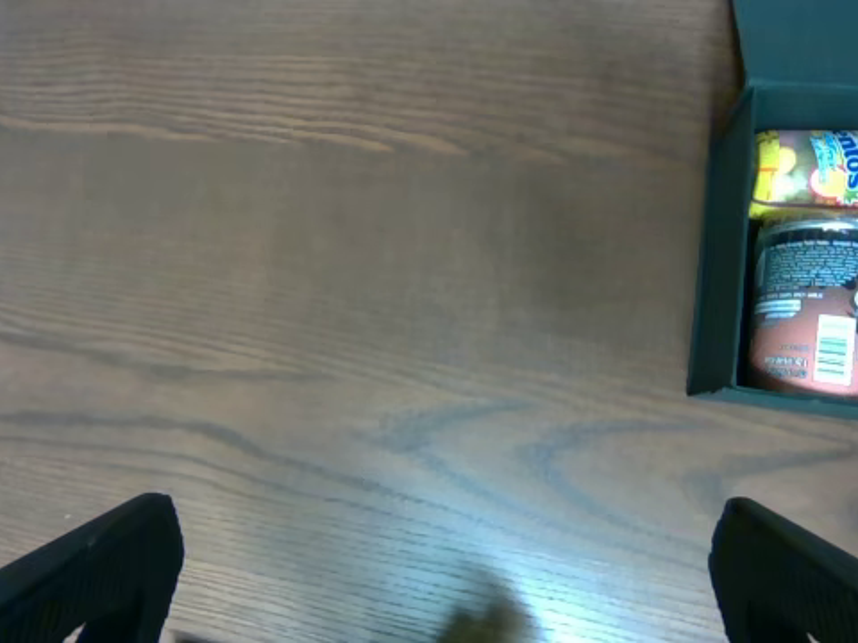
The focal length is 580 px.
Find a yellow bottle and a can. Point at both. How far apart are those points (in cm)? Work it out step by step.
Yellow bottle: at (826, 170), depth ≈ 33.9 cm
Can: at (815, 318), depth ≈ 31.6 cm
Offset in the image plane ≈ 9.0 cm
Depth offset = 33.9 - 31.6 = 2.3 cm
Distance = √(offset in the image plane² + depth offset²) = √(9.0² + 2.3²) = 9.3 cm
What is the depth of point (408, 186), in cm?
44.7
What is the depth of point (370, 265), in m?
0.441
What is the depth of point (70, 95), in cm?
51.8
